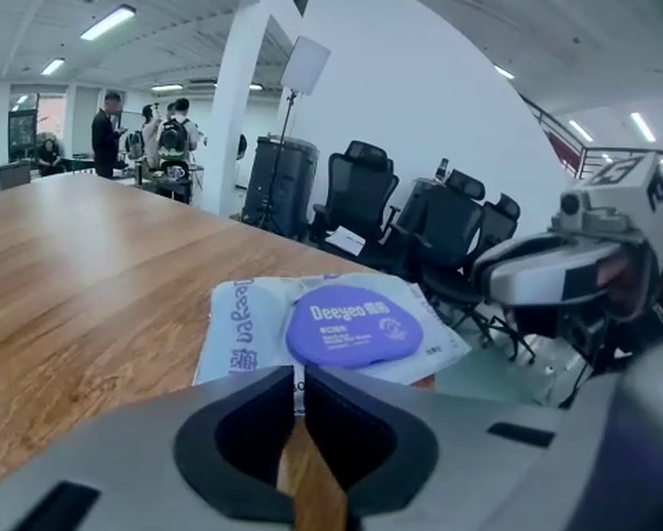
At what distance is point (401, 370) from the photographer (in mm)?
145

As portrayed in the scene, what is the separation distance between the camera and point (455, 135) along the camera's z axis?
1.96 m

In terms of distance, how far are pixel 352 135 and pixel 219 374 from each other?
2.52 metres

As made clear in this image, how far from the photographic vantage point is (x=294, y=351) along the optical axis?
4.77 inches

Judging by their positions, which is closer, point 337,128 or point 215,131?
point 215,131

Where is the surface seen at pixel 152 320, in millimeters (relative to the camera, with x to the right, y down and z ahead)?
(-134, 44, 121)

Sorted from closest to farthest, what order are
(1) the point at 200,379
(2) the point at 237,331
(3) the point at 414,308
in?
(1) the point at 200,379 < (2) the point at 237,331 < (3) the point at 414,308

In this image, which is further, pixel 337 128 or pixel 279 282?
pixel 337 128

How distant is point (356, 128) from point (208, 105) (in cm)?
414.3

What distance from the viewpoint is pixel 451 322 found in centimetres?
180.9

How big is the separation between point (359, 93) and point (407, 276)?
2033mm

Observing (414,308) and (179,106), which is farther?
(179,106)

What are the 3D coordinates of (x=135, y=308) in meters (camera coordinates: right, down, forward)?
(-0.155, 0.036, 0.122)

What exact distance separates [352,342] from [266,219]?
74.31 inches

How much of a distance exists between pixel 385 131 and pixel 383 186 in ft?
3.17

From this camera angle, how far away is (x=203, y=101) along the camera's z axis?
11.682 feet

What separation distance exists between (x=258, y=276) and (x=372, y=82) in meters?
2.69

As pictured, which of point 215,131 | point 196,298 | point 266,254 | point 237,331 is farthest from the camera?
point 215,131

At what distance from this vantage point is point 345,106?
200.5 cm

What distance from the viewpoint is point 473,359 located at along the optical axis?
149.6cm

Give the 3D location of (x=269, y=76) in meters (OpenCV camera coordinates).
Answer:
(-1.126, -3.851, 3.198)

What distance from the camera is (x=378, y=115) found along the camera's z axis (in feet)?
6.55

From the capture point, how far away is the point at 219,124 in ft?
5.04
